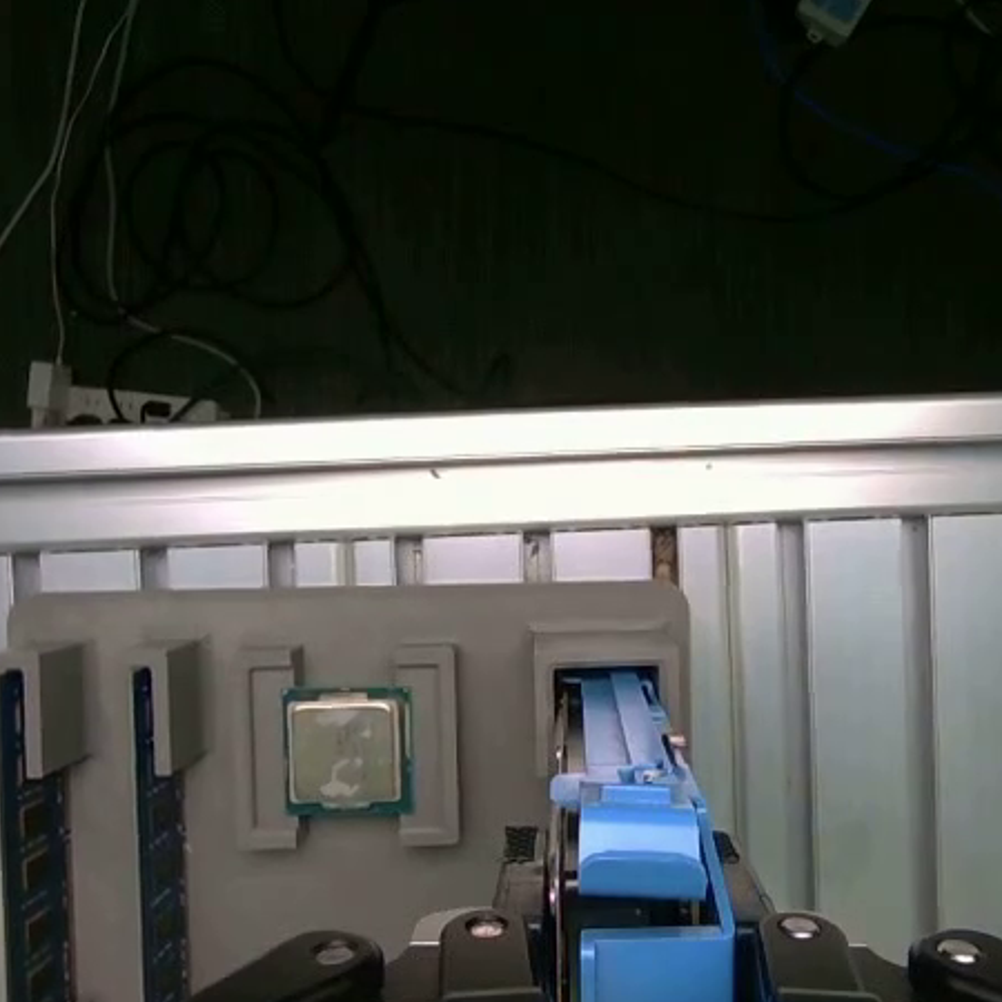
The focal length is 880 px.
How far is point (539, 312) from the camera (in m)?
1.095
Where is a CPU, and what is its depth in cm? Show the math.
Location: (346, 751)
Opposite edges: (283, 753), (410, 750)
Size in the image = sqrt((410 - 283)^2 + (753 - 750)^2) = 127 px
Real size ≈ 3.7 cm
Depth = focal length * real size / size in the image = 880 * 3.7 / 127 = 25.6 cm
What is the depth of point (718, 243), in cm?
110.0
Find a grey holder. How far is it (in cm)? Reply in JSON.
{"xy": [470, 626], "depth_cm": 26.7}
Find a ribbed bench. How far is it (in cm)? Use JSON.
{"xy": [983, 715], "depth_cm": 28.1}
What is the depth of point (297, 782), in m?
0.256
